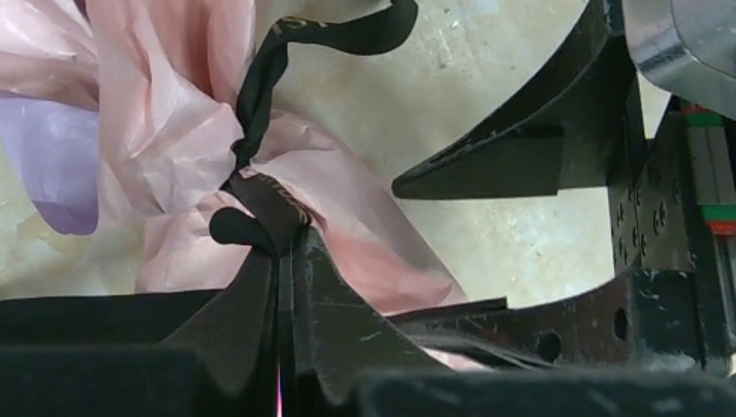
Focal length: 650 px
- Check which of point (455, 38) and point (533, 184) is farther from the camera.
(1) point (455, 38) (2) point (533, 184)
- 1
- Depth of point (413, 181) from the viewer?
(1) 55.7 centimetres (2) 5.3 centimetres (3) 11.6 centimetres (4) 25.4 centimetres
- 4
- Please determine how far apart point (533, 184) and point (48, 48) are.
(1) 30.6 centimetres (2) 17.4 centimetres (3) 9.9 centimetres (4) 5.6 centimetres
- 2
- Tell me the distance from the camera to point (48, 48).
(1) 10.0 centimetres (2) 19.5 centimetres
- 2
- For this image, determine the depth of point (354, 200).
(1) 15.8 centimetres (2) 24.0 centimetres
- 2
